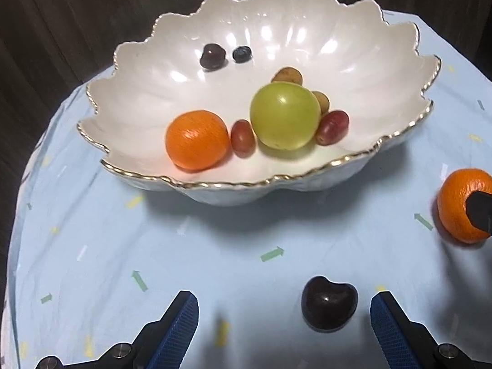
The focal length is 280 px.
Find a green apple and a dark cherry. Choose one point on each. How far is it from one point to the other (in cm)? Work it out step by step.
Green apple: at (283, 109), depth: about 16.6 cm
Dark cherry: at (328, 303), depth: about 13.5 cm
Gap in the image plane: about 11.4 cm
Depth gap = 16.6 - 13.5 = 3.1 cm
Total distance = sqrt(gap in the image plane^2 + depth gap^2) = sqrt(11.4^2 + 3.1^2) = 11.8 cm
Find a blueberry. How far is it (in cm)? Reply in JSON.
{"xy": [243, 54], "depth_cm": 25.6}
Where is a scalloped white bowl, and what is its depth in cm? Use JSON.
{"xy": [372, 72], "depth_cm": 22.3}
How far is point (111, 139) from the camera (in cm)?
16.8
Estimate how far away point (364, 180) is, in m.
0.190
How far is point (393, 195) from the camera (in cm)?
18.2
